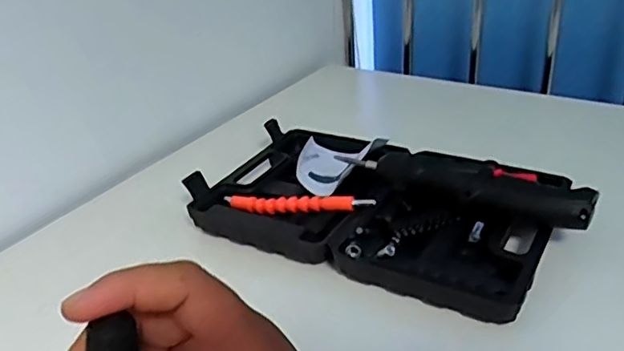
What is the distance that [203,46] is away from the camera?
135.0 cm

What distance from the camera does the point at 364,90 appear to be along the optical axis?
1.187 meters

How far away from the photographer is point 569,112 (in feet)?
2.946

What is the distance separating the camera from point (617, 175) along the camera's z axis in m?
0.920

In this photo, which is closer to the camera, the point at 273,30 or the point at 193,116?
the point at 273,30

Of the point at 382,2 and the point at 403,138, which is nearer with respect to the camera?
the point at 382,2

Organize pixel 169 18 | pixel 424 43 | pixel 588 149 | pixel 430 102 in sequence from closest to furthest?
pixel 588 149 → pixel 430 102 → pixel 424 43 → pixel 169 18

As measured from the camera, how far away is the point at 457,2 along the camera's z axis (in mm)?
1061

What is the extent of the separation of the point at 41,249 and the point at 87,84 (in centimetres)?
90.4

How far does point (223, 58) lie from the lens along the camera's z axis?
1.346 m

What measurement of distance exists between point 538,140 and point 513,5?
23.1 centimetres

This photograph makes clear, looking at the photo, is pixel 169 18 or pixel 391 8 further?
pixel 169 18

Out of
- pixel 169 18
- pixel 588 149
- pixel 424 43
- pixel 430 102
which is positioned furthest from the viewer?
pixel 169 18

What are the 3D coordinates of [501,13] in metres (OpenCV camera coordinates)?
(0.317, -0.271, 0.971)

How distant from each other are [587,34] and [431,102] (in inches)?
11.11

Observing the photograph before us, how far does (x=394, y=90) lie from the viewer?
1.132 m

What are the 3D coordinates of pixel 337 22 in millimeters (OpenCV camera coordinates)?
(49, -300, 1138)

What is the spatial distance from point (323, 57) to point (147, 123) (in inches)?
20.96

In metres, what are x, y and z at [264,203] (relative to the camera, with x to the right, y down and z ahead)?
(-0.050, 0.030, 0.606)

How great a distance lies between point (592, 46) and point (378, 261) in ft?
2.319

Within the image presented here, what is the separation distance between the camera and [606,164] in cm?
92.7

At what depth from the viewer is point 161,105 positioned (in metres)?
1.440

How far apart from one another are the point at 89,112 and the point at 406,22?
83.1cm
